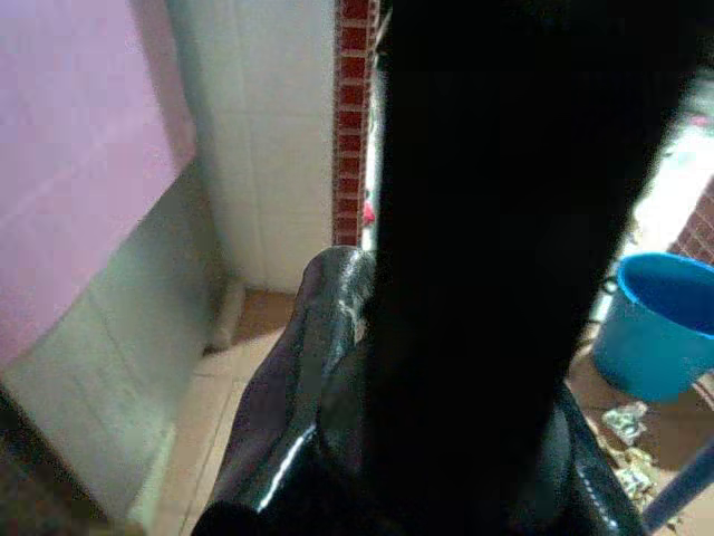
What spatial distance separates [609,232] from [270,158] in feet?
3.231

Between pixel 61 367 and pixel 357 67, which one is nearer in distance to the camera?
pixel 61 367

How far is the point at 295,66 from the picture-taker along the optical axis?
0.859m

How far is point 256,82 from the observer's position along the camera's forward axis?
0.885 metres

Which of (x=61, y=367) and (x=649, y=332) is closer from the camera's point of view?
(x=61, y=367)

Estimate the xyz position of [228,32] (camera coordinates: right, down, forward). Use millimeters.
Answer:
(-245, -428, 836)

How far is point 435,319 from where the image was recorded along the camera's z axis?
0.175 feet

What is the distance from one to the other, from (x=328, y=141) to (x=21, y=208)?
598mm

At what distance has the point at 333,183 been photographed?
99.8cm

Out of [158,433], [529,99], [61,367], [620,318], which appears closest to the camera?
[529,99]

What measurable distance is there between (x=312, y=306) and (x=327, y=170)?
3.051 feet

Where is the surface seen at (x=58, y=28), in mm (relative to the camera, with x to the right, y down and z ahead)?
(-324, -254, 487)

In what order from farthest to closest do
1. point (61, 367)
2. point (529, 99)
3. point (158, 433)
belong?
1. point (158, 433)
2. point (61, 367)
3. point (529, 99)

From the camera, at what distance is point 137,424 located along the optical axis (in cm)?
72.5

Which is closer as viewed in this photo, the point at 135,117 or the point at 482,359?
the point at 482,359

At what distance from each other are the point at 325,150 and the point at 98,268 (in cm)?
52.4

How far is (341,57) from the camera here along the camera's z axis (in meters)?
0.837

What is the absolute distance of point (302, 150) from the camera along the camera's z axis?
962 millimetres

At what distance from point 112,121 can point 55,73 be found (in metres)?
0.103

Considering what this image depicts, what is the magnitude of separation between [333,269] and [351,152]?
89.2 cm

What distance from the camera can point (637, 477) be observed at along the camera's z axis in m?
0.867

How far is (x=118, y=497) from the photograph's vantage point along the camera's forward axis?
0.689 metres

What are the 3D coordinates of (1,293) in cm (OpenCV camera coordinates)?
(-33.9, 2.6, 42.7)
